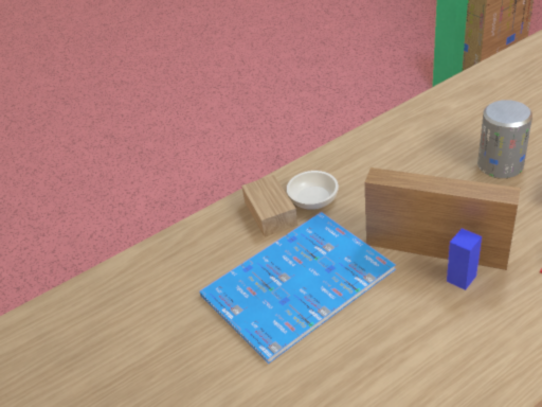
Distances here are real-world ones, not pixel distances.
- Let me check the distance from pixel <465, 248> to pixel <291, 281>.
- 24.8 centimetres
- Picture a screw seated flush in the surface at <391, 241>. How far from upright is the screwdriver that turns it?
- 90 degrees
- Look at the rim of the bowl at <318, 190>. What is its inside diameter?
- 7.7 centimetres
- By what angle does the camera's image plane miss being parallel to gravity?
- 41 degrees
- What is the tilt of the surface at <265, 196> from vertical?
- 90 degrees
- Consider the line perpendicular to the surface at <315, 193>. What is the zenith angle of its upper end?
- 0 degrees
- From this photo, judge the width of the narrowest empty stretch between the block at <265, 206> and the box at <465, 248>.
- 25.2 centimetres
